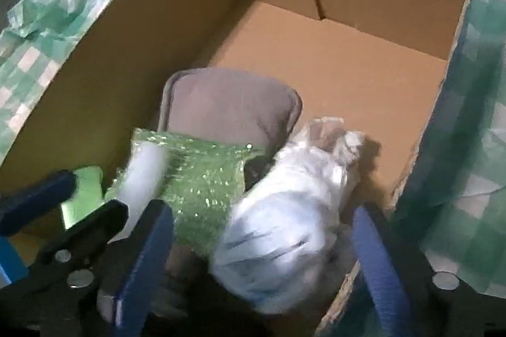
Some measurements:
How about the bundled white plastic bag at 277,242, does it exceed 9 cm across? No.
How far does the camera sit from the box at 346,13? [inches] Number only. 11.2
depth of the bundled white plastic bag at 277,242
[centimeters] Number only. 16.4
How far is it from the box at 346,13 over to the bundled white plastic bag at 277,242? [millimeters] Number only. 197
